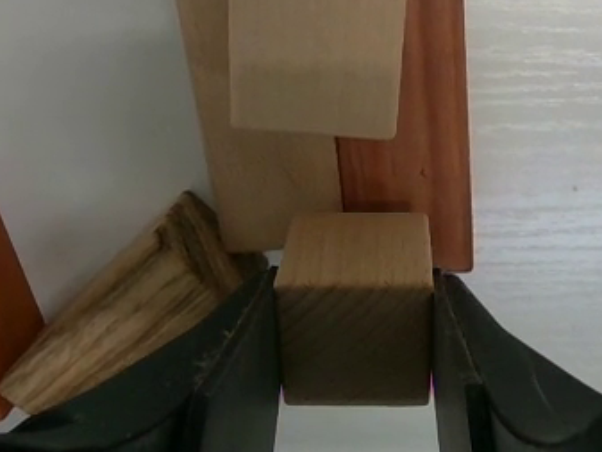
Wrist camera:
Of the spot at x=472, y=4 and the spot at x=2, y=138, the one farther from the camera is the spot at x=2, y=138.
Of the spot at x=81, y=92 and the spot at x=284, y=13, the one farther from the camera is the spot at x=81, y=92.
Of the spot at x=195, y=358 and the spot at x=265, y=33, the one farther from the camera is the spot at x=265, y=33.
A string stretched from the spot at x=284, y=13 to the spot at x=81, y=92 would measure 7.5cm.
